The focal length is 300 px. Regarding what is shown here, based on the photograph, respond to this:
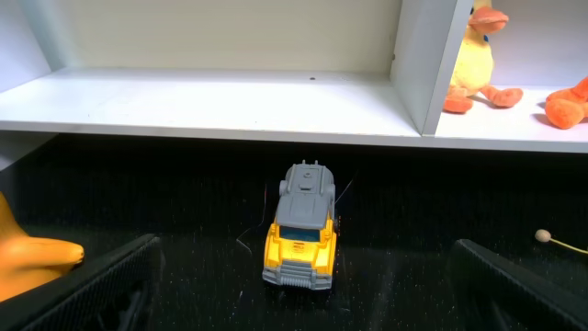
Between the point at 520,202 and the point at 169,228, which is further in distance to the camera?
the point at 520,202

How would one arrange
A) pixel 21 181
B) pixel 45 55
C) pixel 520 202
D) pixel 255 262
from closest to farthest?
pixel 255 262 → pixel 520 202 → pixel 21 181 → pixel 45 55

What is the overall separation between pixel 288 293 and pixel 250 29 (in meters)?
0.358

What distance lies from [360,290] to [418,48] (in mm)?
254

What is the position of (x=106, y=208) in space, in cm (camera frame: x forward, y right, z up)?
(34.8, -21.3, -4.9)

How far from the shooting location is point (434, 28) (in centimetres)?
28.2

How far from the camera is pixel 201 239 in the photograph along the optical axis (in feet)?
1.005

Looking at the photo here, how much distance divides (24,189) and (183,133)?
247 millimetres

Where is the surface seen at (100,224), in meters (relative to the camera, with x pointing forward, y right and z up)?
(0.325, -0.206, -0.064)

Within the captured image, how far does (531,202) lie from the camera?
0.355 m

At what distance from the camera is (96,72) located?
1.510 feet

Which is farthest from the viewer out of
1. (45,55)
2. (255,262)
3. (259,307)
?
(45,55)

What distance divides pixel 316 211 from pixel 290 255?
40mm

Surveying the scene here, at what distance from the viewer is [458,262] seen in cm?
9.2

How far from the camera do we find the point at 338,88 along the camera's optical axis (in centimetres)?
39.4

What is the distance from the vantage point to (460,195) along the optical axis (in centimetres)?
36.2

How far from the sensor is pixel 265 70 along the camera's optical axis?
1.502ft

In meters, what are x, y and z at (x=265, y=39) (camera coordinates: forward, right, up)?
(0.434, -0.033, 0.186)

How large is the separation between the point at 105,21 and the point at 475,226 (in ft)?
1.857

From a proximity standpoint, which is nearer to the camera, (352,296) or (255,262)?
(352,296)

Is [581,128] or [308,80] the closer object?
[581,128]

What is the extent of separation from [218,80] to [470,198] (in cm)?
36.5

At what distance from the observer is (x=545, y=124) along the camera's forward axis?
0.318m
